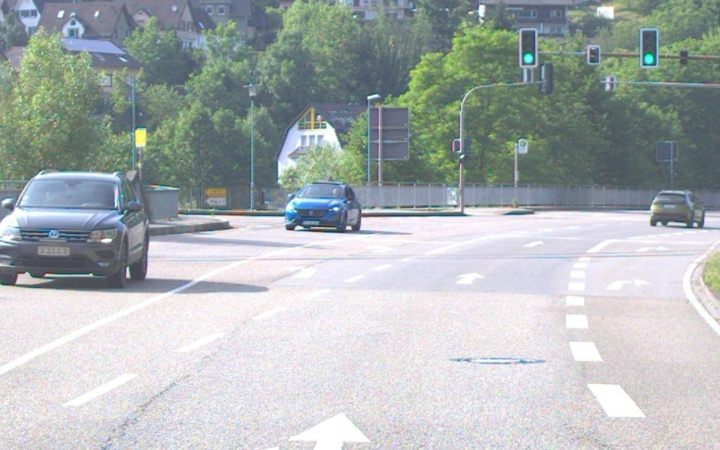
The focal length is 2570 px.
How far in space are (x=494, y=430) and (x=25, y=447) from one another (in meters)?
3.25

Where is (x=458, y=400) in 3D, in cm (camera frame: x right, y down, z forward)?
(72, 130, 1902)

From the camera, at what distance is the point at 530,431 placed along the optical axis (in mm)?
16560

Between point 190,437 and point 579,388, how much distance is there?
17.1 ft

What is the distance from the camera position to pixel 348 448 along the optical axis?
50.2 ft

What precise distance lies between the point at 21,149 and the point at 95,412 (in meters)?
47.0

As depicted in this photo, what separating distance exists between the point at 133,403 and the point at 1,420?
182 cm

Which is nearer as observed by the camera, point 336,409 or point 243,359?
point 336,409

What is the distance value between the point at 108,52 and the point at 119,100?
1.23 meters

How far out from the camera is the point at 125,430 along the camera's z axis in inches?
643

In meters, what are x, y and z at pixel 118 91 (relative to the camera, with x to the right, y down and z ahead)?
(-6.10, -3.34, 64.98)

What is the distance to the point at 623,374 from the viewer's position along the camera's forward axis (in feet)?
72.6

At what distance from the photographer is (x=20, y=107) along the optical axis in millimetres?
63623

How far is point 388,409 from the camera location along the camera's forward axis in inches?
716

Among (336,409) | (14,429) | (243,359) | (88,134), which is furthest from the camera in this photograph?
(88,134)

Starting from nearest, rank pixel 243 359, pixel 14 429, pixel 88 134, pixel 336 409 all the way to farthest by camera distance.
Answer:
pixel 14 429, pixel 336 409, pixel 243 359, pixel 88 134

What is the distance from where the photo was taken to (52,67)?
6505 cm

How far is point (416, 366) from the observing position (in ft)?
74.3

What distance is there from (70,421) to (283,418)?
1459 mm

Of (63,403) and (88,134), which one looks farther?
(88,134)

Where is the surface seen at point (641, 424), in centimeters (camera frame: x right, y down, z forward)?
(191, 134, 1735)

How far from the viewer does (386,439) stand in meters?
15.9

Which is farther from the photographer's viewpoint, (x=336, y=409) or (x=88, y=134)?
(x=88, y=134)
